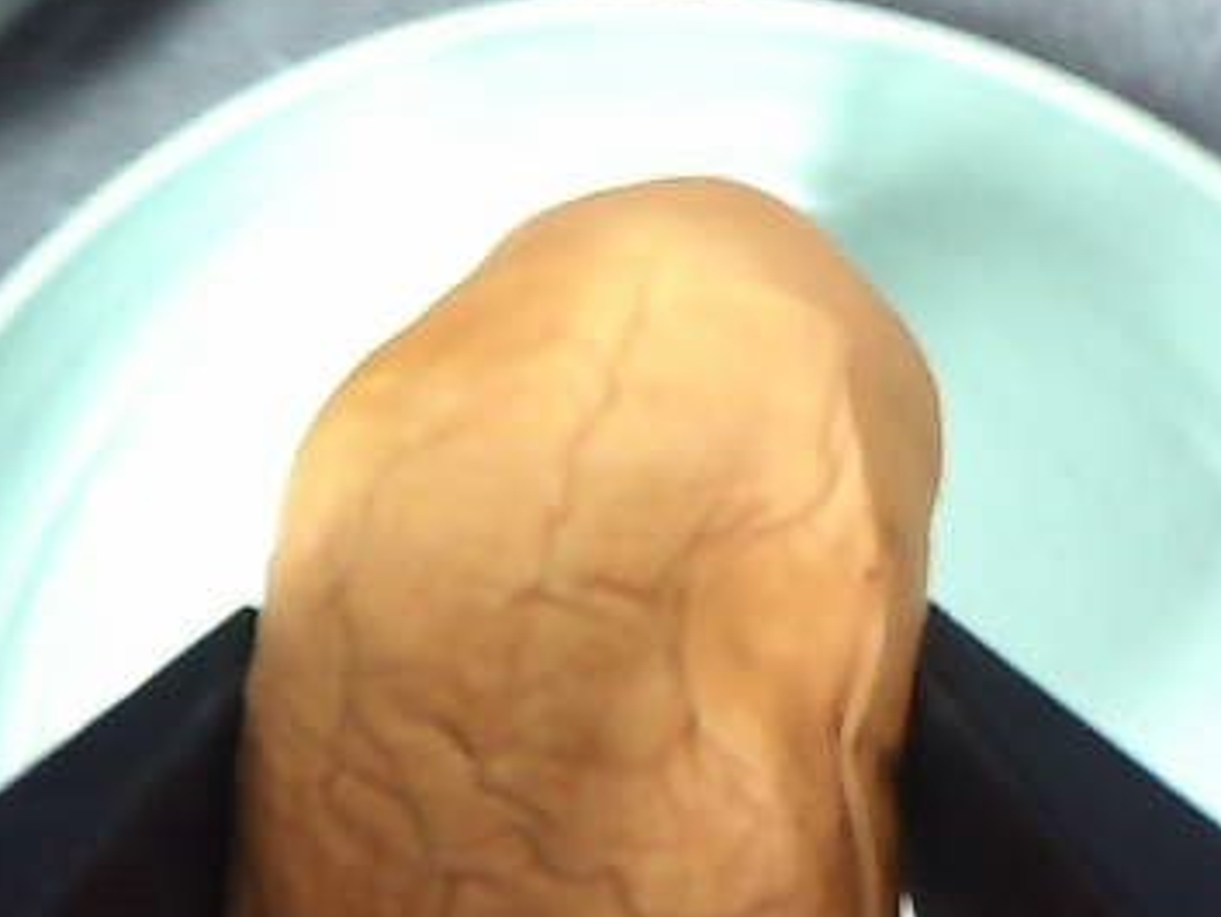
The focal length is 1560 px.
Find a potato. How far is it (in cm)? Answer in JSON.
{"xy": [596, 603], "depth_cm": 9.3}
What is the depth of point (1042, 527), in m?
0.181
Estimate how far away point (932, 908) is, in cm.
10.6
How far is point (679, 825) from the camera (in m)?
0.090
